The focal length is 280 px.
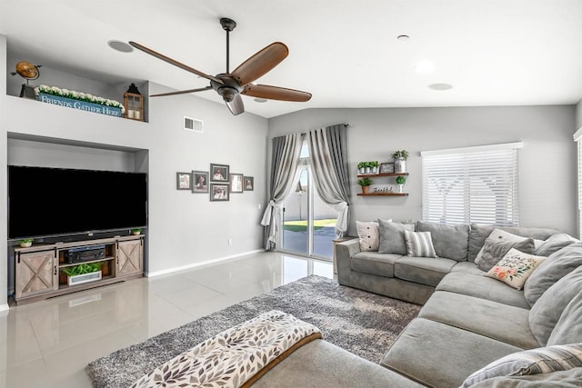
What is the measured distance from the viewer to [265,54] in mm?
2088

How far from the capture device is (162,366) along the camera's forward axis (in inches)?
51.2

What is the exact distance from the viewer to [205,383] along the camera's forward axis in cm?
117

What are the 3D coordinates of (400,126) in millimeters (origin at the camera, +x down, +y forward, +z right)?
(-1153, 4773, 1877)

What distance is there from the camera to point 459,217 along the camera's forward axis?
4.30 metres

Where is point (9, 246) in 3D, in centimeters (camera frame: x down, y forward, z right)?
(69, 365, -368)

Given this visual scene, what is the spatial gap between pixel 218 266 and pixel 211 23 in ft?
12.9

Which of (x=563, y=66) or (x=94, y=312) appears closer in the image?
(x=563, y=66)

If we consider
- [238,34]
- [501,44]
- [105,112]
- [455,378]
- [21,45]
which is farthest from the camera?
[105,112]

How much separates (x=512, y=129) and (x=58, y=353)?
5798 mm

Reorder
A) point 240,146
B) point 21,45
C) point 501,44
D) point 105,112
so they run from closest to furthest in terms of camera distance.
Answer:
point 501,44 → point 21,45 → point 105,112 → point 240,146

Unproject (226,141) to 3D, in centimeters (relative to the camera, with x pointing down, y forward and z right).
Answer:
(-107, 567, -131)

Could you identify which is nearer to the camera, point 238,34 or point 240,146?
point 238,34

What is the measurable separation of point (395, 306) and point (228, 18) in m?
3.53

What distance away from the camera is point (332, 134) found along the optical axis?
5434mm

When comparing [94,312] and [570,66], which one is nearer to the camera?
[570,66]

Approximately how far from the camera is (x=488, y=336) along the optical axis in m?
1.74

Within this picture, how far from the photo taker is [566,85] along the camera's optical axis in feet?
10.1

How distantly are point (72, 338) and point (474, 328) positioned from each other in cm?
342

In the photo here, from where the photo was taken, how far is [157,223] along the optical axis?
466 cm

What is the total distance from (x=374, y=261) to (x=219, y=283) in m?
2.32

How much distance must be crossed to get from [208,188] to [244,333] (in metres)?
4.13

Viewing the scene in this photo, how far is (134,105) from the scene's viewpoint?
446 cm
